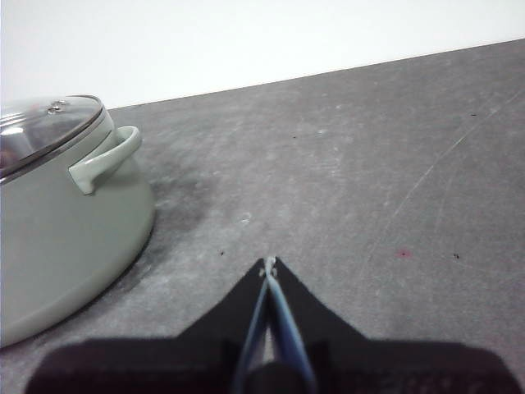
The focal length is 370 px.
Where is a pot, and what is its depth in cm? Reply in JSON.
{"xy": [77, 208], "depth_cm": 28.4}
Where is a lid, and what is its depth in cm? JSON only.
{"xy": [26, 116], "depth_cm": 36.6}
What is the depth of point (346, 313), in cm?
25.8
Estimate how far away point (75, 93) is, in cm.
90.0
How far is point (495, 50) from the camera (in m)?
0.619
